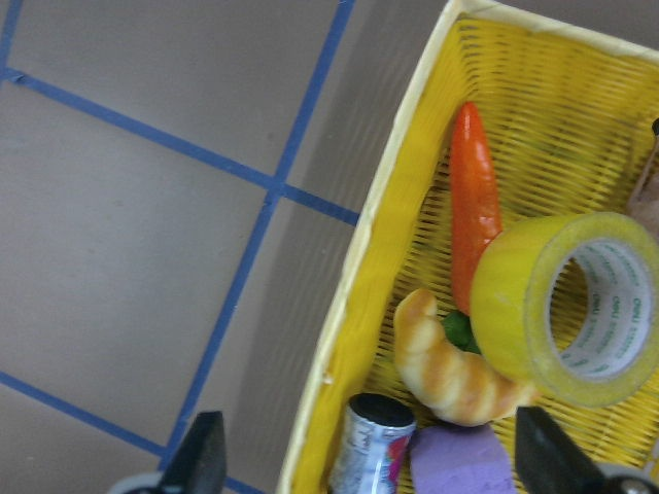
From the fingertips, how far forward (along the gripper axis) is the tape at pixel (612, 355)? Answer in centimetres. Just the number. 13.3
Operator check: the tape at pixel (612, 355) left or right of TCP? right
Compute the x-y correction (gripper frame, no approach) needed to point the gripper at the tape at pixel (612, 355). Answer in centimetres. right: 16.1 / down: 2.4
